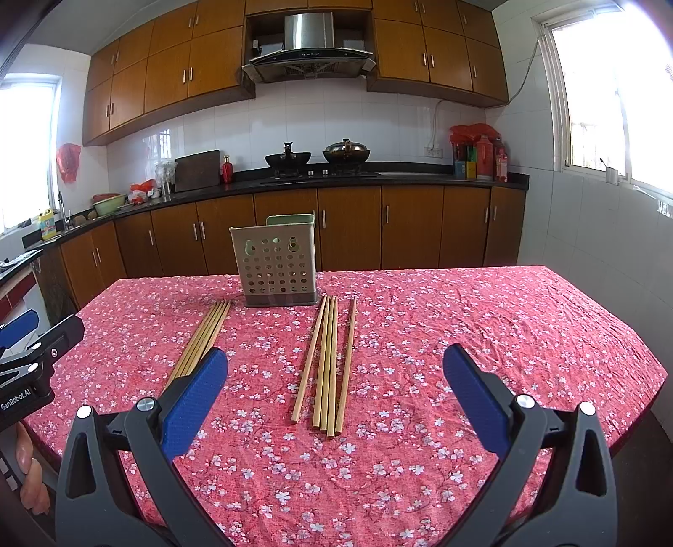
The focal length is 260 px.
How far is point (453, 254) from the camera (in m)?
1.689
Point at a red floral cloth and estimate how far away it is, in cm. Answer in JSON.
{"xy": [407, 464], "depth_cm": 18.0}
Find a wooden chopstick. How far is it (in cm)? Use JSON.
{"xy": [319, 319], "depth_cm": 39.2}
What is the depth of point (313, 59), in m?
1.238
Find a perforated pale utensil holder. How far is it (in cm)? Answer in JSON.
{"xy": [276, 253], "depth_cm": 40.3}
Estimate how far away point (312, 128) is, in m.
1.805
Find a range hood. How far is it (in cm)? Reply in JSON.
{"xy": [309, 54], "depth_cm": 119.9}
